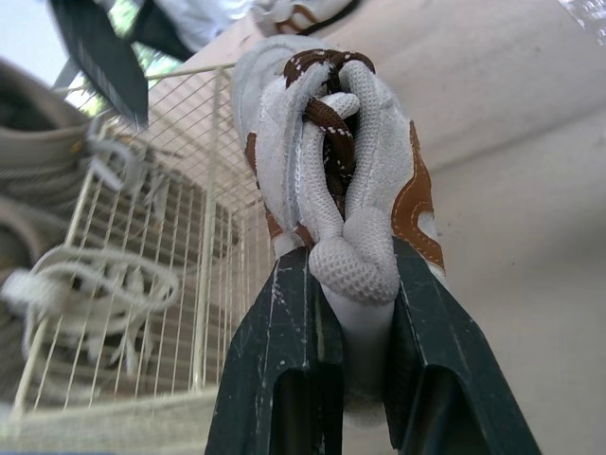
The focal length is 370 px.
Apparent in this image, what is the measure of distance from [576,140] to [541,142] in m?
0.020

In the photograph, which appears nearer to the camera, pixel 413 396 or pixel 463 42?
pixel 413 396

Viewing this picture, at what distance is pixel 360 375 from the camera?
0.067 m

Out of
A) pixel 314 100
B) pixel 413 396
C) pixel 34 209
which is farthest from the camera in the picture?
pixel 34 209

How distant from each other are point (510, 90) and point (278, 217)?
0.919ft

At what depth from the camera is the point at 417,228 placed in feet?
0.293

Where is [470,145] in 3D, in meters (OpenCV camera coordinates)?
(0.124, -0.062, 0.285)

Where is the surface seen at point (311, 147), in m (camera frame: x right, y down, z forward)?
(0.001, -0.017, 0.078)

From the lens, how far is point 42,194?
213 millimetres

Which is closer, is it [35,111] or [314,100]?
[314,100]

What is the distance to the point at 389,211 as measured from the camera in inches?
3.25

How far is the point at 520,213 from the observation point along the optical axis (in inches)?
9.48

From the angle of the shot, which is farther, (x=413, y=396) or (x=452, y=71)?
(x=452, y=71)

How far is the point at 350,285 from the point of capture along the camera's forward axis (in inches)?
2.36

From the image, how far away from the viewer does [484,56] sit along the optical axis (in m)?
0.316

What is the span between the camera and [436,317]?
2.37 inches

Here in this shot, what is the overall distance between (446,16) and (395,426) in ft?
1.330

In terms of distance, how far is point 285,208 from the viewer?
0.079 metres

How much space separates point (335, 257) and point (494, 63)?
320 millimetres

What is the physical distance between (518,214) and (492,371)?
0.709ft

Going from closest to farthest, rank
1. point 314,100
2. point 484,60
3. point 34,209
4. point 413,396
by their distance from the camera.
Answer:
1. point 413,396
2. point 314,100
3. point 34,209
4. point 484,60

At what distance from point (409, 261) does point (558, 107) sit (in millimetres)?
261

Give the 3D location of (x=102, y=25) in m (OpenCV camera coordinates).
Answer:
(-0.080, -0.078, 0.142)
